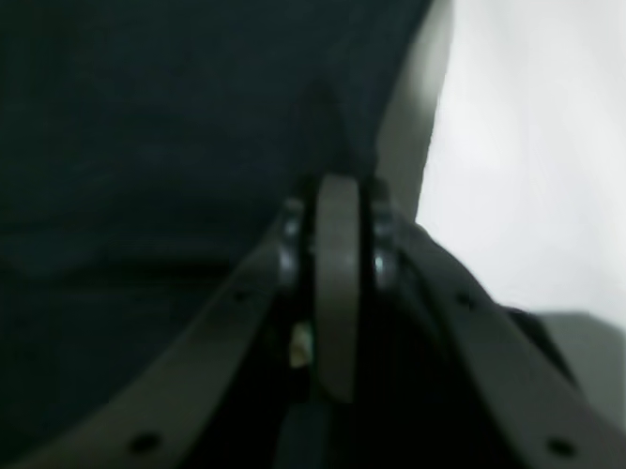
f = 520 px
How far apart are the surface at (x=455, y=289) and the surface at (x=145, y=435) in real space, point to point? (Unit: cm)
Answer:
5.2
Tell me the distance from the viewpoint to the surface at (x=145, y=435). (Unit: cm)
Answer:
6.0
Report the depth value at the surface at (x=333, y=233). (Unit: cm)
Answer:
9.8
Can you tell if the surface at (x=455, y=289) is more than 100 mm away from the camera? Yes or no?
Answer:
no
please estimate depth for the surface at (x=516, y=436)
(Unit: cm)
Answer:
5.6
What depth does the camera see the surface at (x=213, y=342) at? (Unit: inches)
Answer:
3.0
